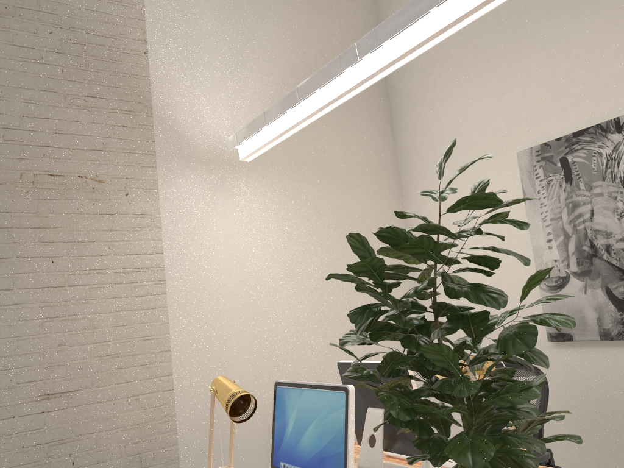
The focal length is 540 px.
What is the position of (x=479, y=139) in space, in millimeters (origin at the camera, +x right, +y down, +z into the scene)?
(1144, -703, 3683)

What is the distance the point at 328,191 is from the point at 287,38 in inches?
45.3

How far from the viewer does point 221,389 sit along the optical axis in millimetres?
2232

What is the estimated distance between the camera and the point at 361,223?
13.1 feet

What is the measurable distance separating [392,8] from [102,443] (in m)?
3.74

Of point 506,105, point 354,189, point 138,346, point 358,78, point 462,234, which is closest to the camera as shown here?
point 462,234

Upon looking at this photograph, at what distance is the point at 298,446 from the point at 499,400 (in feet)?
3.86

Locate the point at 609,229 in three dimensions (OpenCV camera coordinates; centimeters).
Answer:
(162, -7, 294)

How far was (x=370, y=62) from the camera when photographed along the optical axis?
7.19 ft

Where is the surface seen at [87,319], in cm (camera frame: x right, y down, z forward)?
(-117, 40, 282)

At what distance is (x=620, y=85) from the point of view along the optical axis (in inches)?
115

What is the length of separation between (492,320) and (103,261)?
2333 mm

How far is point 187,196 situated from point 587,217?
7.59 ft

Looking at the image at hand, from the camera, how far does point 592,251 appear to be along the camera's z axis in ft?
9.90

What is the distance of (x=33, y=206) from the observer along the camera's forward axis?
2770 mm

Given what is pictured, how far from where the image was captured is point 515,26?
344 cm

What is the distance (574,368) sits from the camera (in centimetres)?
316

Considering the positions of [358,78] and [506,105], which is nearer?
[358,78]

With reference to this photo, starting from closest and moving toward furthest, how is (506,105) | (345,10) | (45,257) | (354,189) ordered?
1. (45,257)
2. (506,105)
3. (354,189)
4. (345,10)

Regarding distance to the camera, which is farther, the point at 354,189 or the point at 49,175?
the point at 354,189

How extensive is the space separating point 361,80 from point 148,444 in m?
2.15

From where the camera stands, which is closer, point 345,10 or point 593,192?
point 593,192

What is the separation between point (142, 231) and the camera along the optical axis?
3068 millimetres
